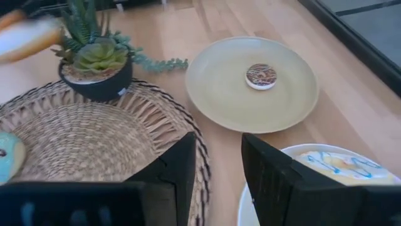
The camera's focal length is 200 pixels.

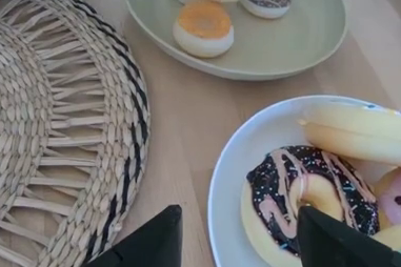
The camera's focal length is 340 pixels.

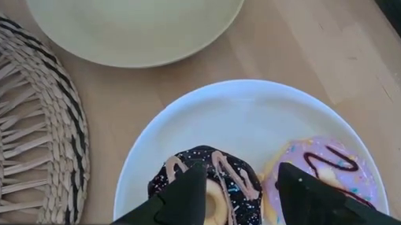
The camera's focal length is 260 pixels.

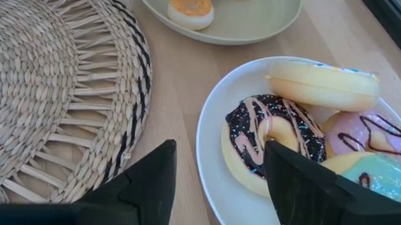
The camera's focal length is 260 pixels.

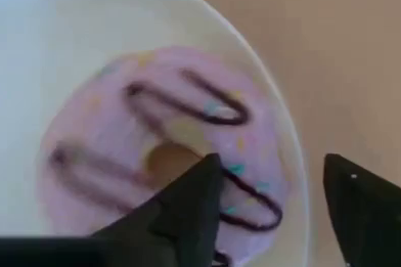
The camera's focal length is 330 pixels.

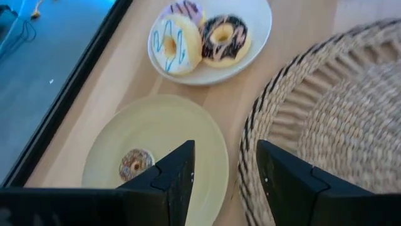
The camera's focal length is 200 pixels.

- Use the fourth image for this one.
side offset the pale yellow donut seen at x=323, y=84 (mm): right 83
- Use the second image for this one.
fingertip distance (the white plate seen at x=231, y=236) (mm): 92
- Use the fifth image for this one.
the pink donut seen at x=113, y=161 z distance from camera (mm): 115
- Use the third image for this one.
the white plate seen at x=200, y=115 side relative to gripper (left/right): left
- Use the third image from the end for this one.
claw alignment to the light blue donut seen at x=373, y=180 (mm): right 99, then down 37
